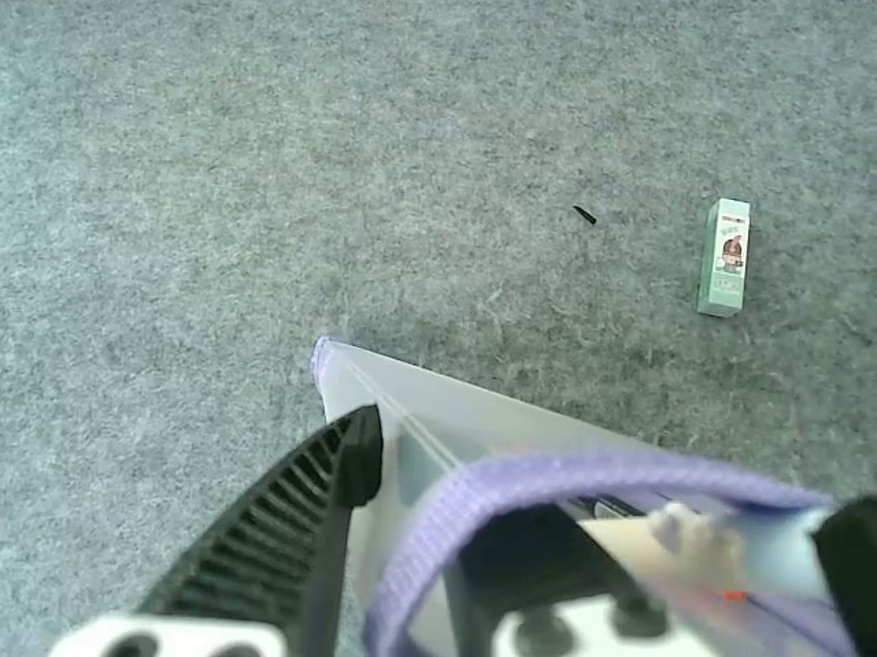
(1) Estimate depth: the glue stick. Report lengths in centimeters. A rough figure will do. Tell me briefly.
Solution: It's 28 centimeters away.
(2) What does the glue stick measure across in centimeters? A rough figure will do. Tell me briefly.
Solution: That'd be about 2 centimeters.
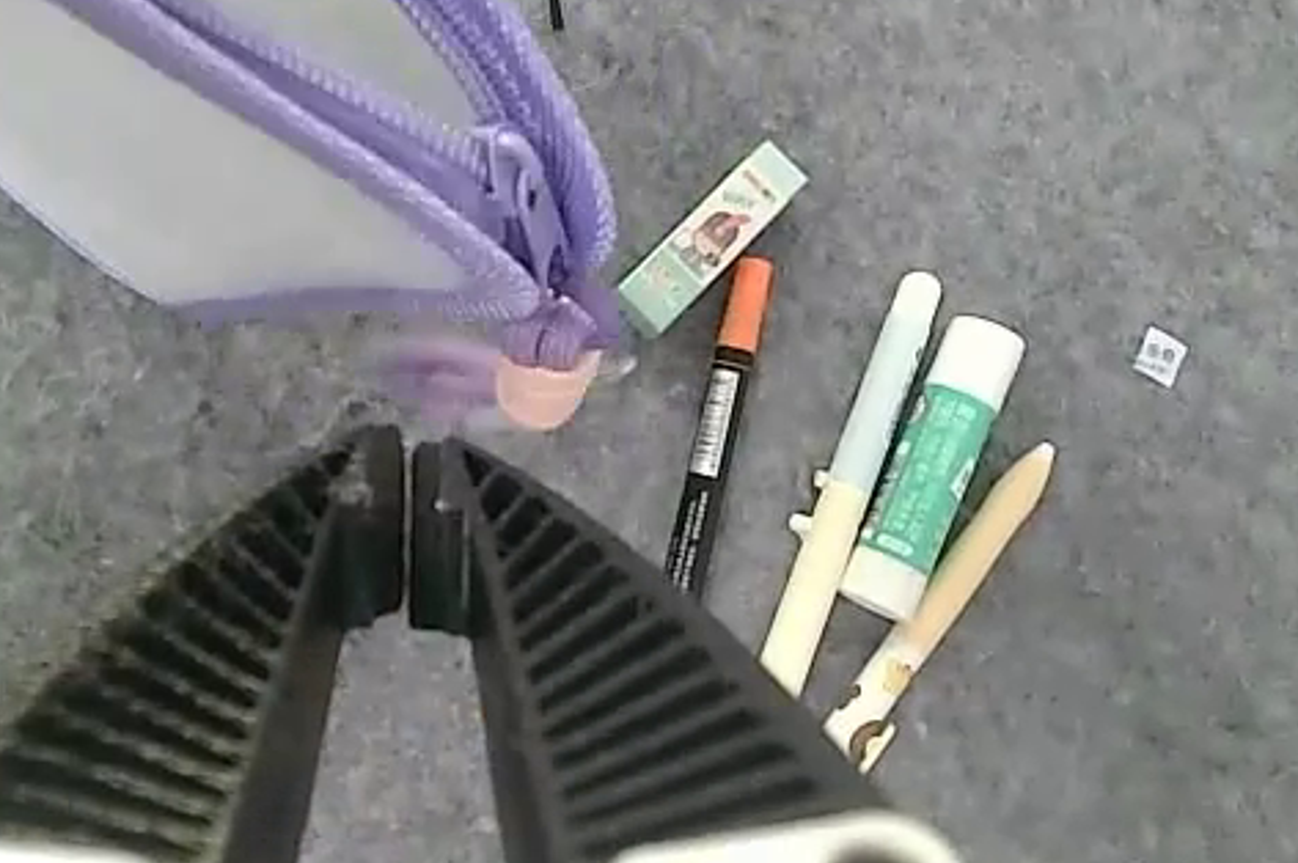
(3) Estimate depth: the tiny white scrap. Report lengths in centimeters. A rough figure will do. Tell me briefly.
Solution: It's 35 centimeters away.
